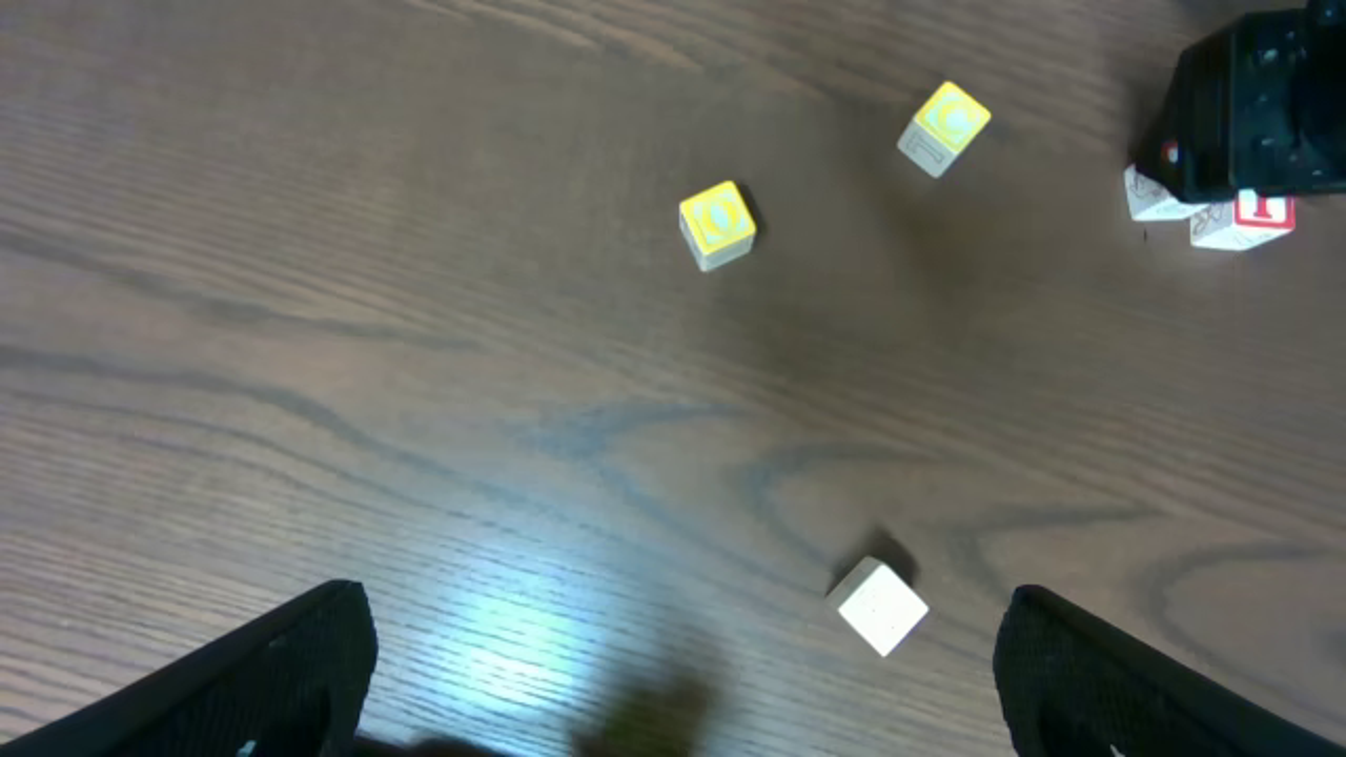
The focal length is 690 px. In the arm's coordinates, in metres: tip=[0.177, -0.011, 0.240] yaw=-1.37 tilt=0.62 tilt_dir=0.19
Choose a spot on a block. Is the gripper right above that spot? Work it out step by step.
Block: pixel (871, 598)
Spot straight below the gripper: (672, 526)
Gap right in the picture ≈ 0.092 m
Gap up in the picture ≈ -0.030 m
Picture right, in the arm's axes = (cos(yaw), sin(yaw)) = (cos(-1.37), sin(-1.37)) = (0.199, -0.980)
Picture up, in the arm's axes = (-sin(yaw), cos(yaw)) = (0.980, 0.199)
Move = gap right × picture right + gap up × picture up = 0.092 × (0.199, -0.980) + (-0.030) × (0.980, 0.199) = (-0.011, -0.096) m
Goal = tip + move = (0.177, -0.011) + (-0.011, -0.096) = (0.166, -0.107) m
Length of the move = √((-0.011)² + (-0.096)²) = 0.097 m
Lined up (within 0.02 m)? 0.097 ≥ 0.02, so no
